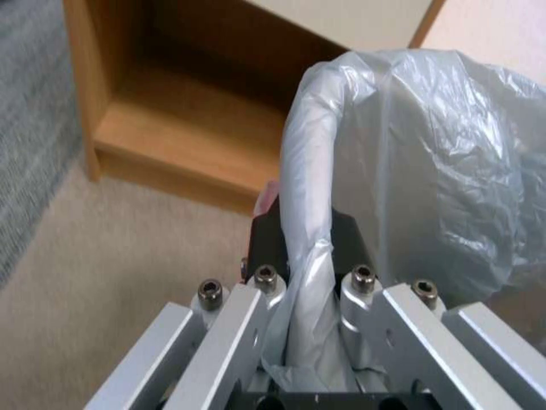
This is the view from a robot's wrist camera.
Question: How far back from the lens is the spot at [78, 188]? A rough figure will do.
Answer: About 17 in

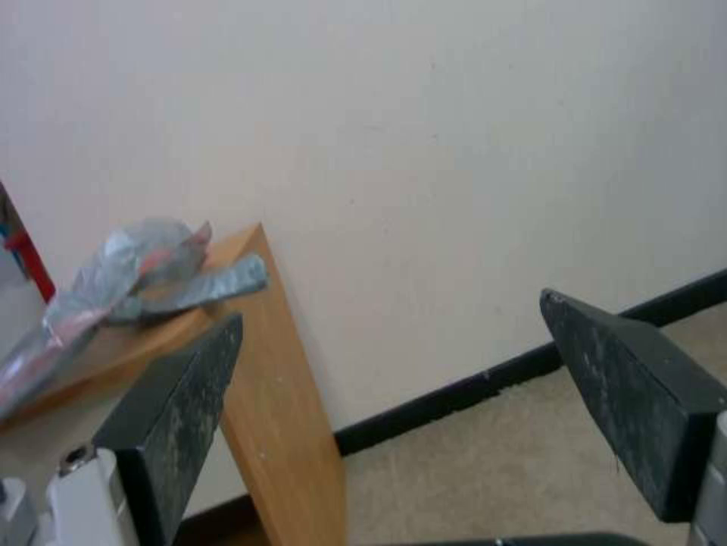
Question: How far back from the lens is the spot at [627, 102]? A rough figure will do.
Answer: About 27 in

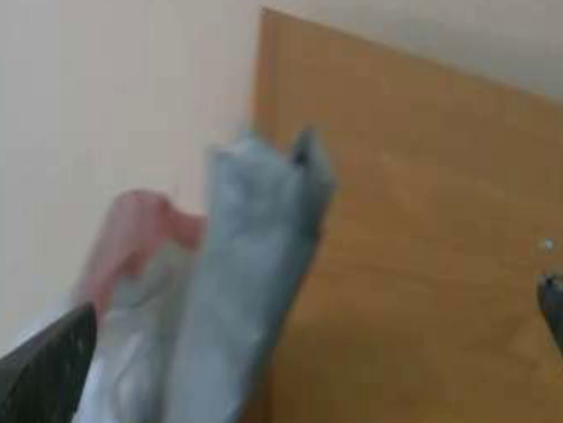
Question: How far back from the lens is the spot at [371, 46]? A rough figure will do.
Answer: About 16 in

